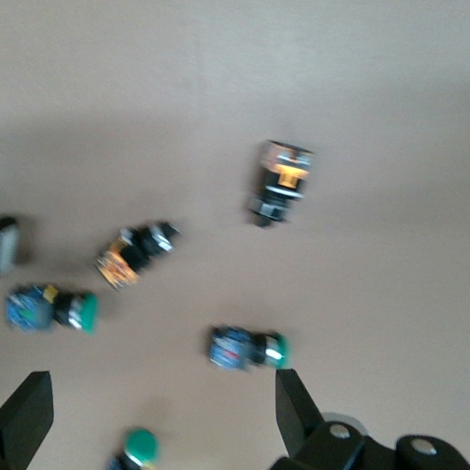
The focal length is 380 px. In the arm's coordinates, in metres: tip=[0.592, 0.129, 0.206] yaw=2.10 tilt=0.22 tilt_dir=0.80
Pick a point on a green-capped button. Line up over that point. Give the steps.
Green-capped button: at (137, 447)
Where the gripper would land: (161, 238)
Error right in the picture ≈ -0.038 m
Error up in the picture ≈ -0.244 m
Picture right, in the arm's axes = (cos(yaw), sin(yaw)) = (cos(2.10), sin(2.10)) = (-0.505, 0.863)
Picture up, in the arm's axes = (-sin(yaw), cos(yaw)) = (-0.863, -0.505)
Move = error right × picture right + error up × picture up = -0.038 × (-0.505, 0.863) + (-0.244) × (-0.863, -0.505) = (0.230, 0.090) m
New position = tip + move = (0.592, 0.129) + (0.230, 0.090) = (0.822, 0.219) m
Length of the move = √(0.230² + 0.090²) = 0.247 m
Lined up to begin with (within 0.02 m)? 0.247 ≥ 0.02, so no
